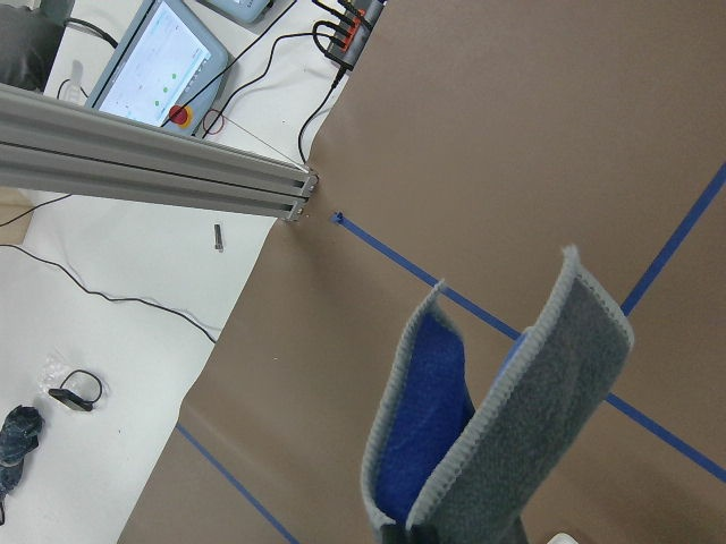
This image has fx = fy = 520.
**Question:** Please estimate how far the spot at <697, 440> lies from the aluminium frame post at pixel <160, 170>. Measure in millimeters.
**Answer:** Around 549 millimeters.

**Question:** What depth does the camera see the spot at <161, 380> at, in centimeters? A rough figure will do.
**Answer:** 94 centimeters from the camera.

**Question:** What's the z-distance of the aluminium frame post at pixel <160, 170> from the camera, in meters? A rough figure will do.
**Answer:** It's roughly 0.46 meters from the lens.

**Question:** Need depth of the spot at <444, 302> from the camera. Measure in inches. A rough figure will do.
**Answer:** 23 inches from the camera.

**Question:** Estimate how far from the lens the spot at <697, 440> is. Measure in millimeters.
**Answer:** Approximately 490 millimeters.

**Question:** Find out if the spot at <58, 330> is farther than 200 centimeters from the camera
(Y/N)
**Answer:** N

